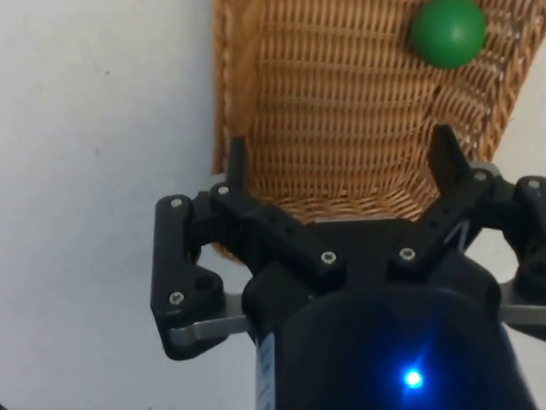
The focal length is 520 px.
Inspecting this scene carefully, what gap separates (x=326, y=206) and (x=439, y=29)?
0.526 feet

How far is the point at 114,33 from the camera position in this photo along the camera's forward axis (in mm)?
353

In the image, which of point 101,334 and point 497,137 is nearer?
point 497,137

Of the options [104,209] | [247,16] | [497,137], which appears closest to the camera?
[247,16]

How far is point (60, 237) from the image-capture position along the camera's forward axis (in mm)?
464

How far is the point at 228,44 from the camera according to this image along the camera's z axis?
29.2cm

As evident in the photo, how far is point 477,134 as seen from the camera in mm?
356

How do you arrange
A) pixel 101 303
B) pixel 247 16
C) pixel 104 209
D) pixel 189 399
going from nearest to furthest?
pixel 247 16
pixel 104 209
pixel 101 303
pixel 189 399

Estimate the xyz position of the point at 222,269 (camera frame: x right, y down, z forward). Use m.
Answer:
(-0.048, 0.061, 0.499)

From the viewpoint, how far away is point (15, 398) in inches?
24.34

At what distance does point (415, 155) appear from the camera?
16.22 inches

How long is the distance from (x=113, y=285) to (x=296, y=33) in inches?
11.76

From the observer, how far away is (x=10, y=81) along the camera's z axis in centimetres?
37.1

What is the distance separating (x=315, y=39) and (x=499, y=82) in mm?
119

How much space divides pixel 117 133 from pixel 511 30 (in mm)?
278

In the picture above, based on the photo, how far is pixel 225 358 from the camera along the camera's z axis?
0.589 metres

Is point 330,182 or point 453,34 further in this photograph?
point 330,182

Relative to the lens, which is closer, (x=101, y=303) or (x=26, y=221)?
(x=26, y=221)

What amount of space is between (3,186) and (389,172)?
31.0 centimetres

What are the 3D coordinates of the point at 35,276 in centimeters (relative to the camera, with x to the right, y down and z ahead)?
(-22.1, 6.6, 49.2)

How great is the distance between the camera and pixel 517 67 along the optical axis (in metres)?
0.321

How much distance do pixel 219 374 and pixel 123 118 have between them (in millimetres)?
341

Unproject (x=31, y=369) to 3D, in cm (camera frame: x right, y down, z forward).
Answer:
(-26.7, 18.2, 58.4)
